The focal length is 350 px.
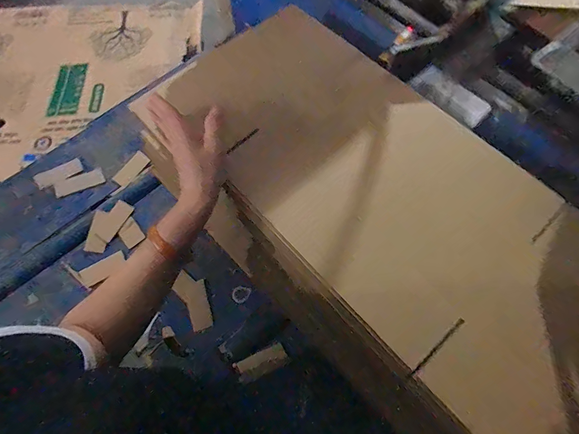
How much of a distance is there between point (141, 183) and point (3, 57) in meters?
1.251

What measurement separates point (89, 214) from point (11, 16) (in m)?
1.307

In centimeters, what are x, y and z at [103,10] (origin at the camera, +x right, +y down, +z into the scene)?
(-78.2, -86.8, 144.3)

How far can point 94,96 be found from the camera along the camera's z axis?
1.389 metres

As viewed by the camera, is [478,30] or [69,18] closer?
[478,30]

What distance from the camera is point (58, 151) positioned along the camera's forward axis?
672mm

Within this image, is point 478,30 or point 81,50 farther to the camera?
point 81,50

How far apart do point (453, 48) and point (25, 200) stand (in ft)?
2.467

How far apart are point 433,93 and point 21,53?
1.637 metres

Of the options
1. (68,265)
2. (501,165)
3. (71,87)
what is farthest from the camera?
(71,87)

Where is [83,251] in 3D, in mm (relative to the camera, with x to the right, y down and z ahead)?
(-367, 62, 611)

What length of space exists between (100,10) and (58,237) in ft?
4.182

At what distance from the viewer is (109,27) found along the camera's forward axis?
1.447m

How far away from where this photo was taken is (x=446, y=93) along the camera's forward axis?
48.7 cm

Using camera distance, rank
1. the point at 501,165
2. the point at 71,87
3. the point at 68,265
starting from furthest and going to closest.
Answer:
the point at 71,87 → the point at 68,265 → the point at 501,165

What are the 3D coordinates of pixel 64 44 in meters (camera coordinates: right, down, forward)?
(-0.937, -0.717, 1.424)

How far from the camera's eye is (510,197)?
0.422 meters

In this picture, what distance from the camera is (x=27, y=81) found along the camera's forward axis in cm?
140.9

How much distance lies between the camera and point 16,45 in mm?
1369

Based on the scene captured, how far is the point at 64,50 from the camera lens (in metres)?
1.425

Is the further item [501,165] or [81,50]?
[81,50]

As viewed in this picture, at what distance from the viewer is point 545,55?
1.424ft

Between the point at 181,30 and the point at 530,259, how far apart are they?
63.55 inches
